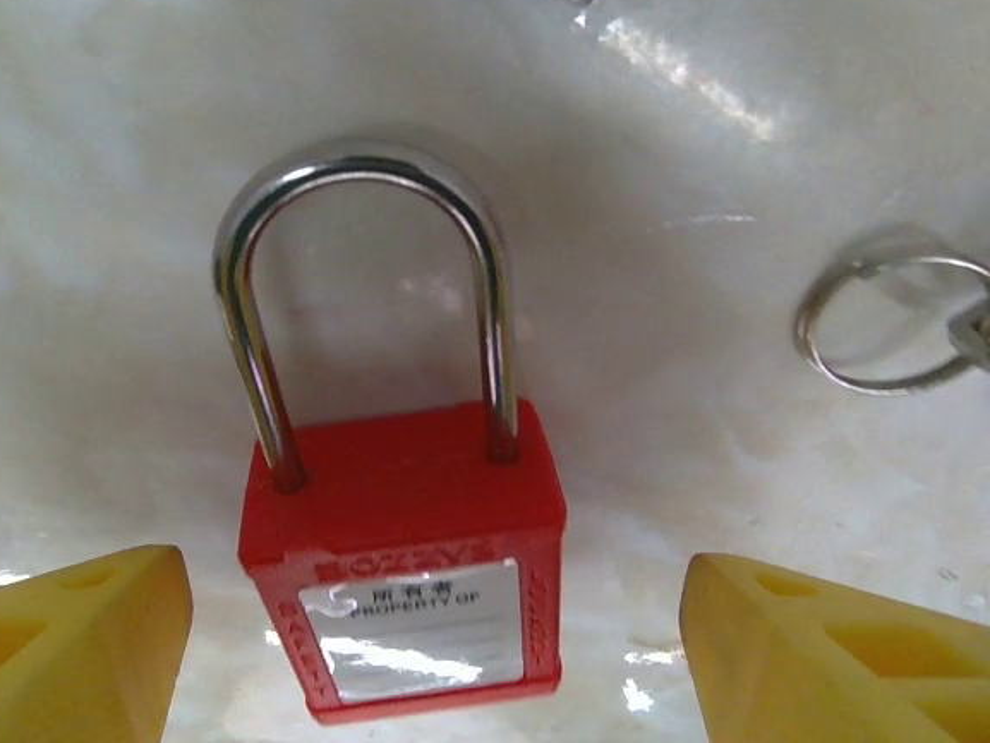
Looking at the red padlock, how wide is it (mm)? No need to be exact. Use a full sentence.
The physical width of the red padlock comes out to 36 mm.
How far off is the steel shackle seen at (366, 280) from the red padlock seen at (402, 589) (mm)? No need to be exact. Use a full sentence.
The red padlock and the steel shackle sit about 39 mm from each other.
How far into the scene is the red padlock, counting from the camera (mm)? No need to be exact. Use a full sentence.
The distance between the lens and the red padlock is 84 mm.
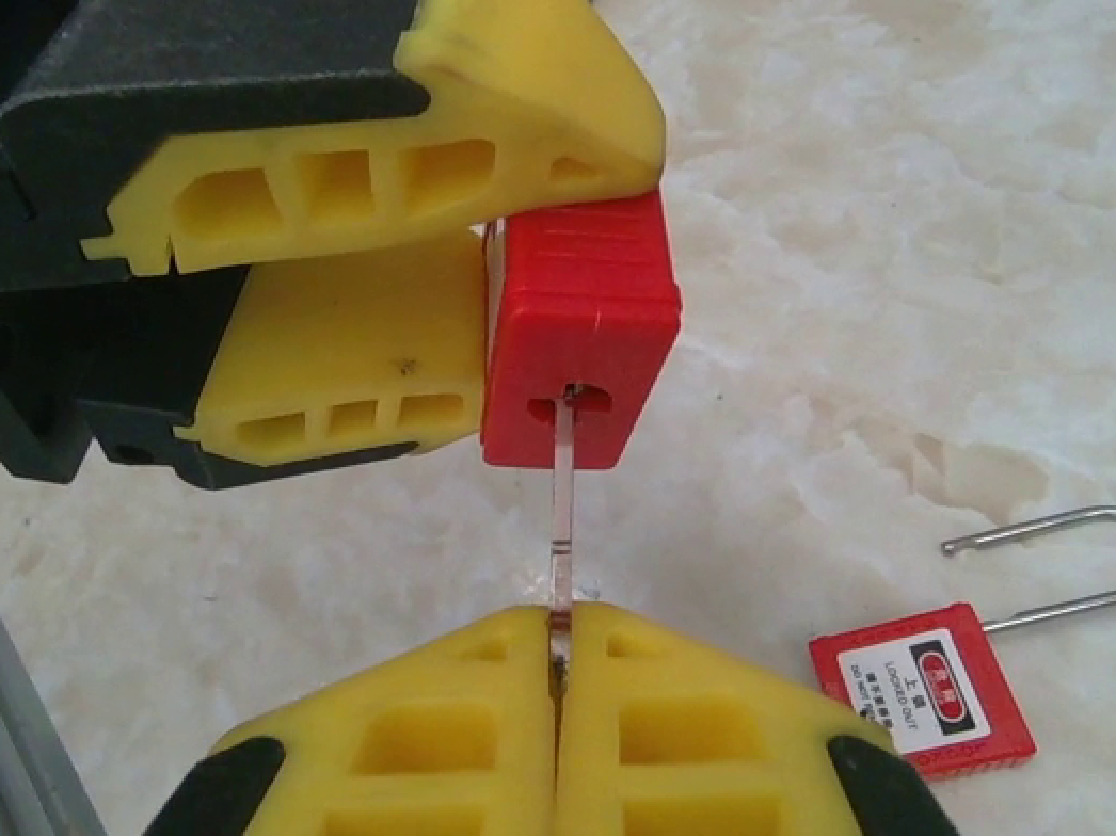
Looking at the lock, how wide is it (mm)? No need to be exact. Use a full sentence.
The physical width of the lock comes out to 22 mm.
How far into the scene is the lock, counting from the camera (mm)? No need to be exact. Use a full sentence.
The distance between the lens and the lock is 94 mm.
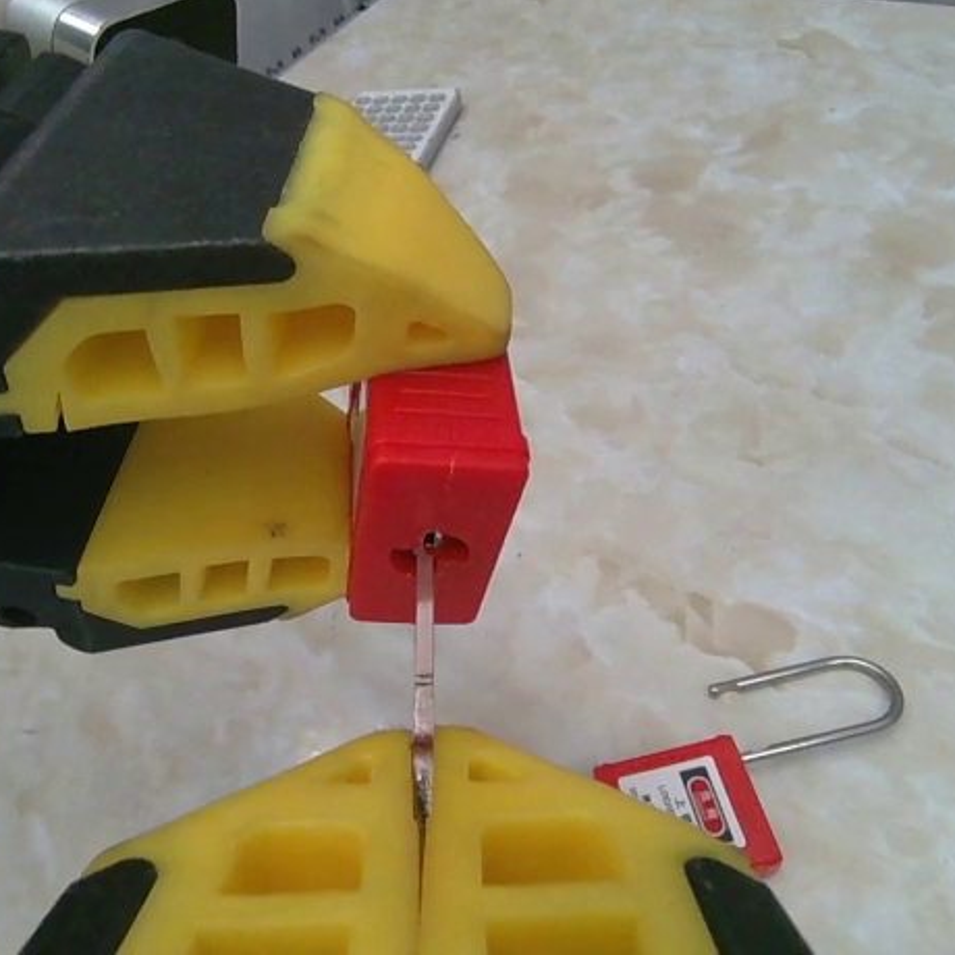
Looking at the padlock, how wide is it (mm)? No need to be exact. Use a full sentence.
The physical width of the padlock comes out to 21 mm.
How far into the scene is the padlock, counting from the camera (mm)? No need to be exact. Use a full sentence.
The distance between the lens and the padlock is 102 mm.
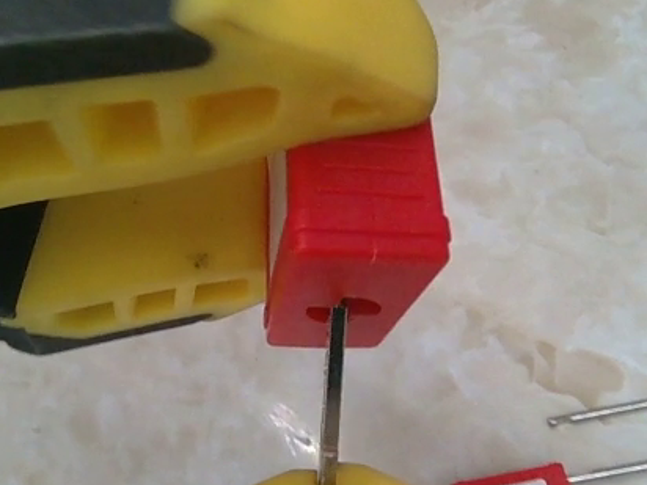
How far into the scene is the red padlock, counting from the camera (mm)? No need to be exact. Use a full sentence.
The distance between the lens and the red padlock is 75 mm.
